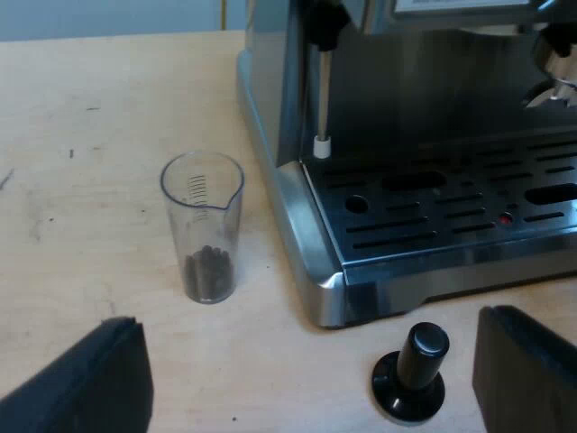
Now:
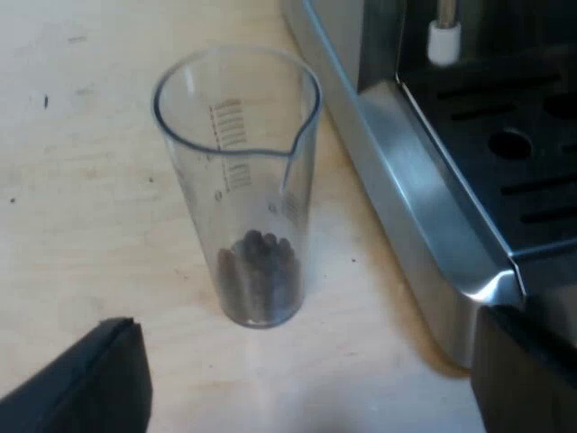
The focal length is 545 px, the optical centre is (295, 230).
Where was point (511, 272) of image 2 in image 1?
[341, 273]
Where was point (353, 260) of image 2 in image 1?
[268, 267]
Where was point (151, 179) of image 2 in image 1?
[143, 210]
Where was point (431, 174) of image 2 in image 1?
[310, 219]
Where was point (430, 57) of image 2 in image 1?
[314, 154]
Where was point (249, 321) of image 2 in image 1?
[201, 299]
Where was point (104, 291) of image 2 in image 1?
[112, 279]
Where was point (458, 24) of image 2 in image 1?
[329, 138]
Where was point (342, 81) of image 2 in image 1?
[268, 158]
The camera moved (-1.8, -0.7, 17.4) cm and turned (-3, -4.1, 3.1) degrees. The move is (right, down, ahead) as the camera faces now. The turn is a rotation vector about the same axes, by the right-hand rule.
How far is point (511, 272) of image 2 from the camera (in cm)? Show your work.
Same point in image 1: (341, 273)
Lens distortion: small
Without the rotation = (341, 273) rotated by (3, 4.1, -3.1) degrees = (382, 241)
Parallax in x = 382 - 511 = -129 px
Pixels from centre = 382 - 295 = 87 px
Depth = (focal length × move right - pixels from centre × move ahead) / parallax = (545 × (-1.8) - 87 × 17.4) / (-129) = (-981 - 1513.8) / (-129) = -2494.8 / (-129) = 19.3 cm
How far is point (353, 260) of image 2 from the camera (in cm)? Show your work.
Same point in image 1: (268, 267)
Lens distortion: small
Without the rotation = (268, 267) rotated by (3, 4.1, -3.1) degrees = (308, 239)
Parallax in x = 308 - 353 = -45 px
Pixels from centre = 308 - 295 = 13 px
Depth = (focal length × move right - pixels from centre × move ahead) / parallax = (545 × (-1.8) - 13 × 17.4) / (-45) = (-981 - 226.2) / (-45) = -1207.2 / (-45) = 26.8 cm
